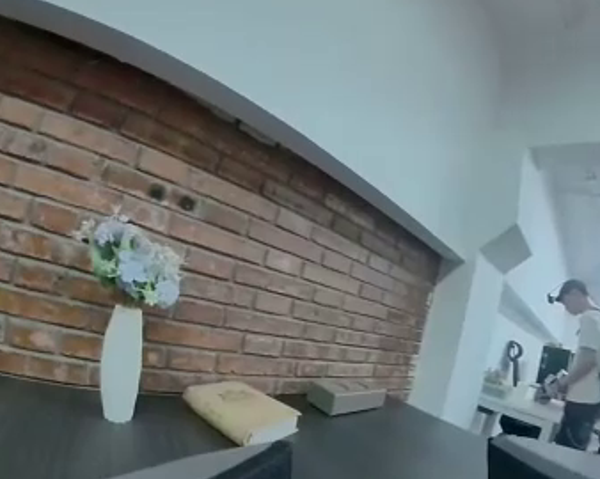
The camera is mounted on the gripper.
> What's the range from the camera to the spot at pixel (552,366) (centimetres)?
Roughly 177.5 cm from the viewpoint.
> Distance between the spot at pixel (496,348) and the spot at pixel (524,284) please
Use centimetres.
Around 58.6 cm.
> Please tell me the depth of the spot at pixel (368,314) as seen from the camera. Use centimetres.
It's 91.7 cm away.
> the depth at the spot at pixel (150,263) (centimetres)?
Roughly 44.6 cm from the viewpoint.
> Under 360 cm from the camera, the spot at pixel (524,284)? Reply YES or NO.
YES
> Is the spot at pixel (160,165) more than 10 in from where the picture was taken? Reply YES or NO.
YES
